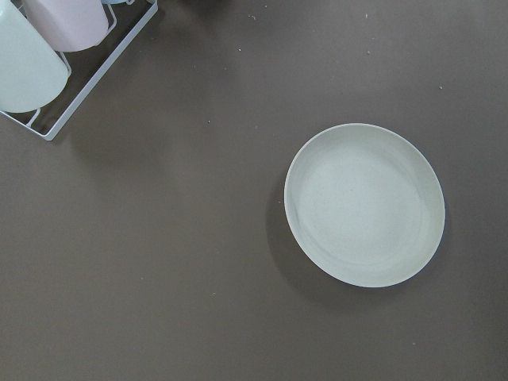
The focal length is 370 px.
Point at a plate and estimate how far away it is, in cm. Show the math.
Location: (363, 202)
Endpoints: (304, 145), (424, 265)
Size in the image = √((424 - 304)² + (265 - 145)²) = 170 px
Real size ≈ 20.0 cm
Distance = focal length × real size / size in the image = 370 × 20.0 / 170 = 43.5 cm
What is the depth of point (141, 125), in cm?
45.2
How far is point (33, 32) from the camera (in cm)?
32.0
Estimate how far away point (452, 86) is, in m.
0.520
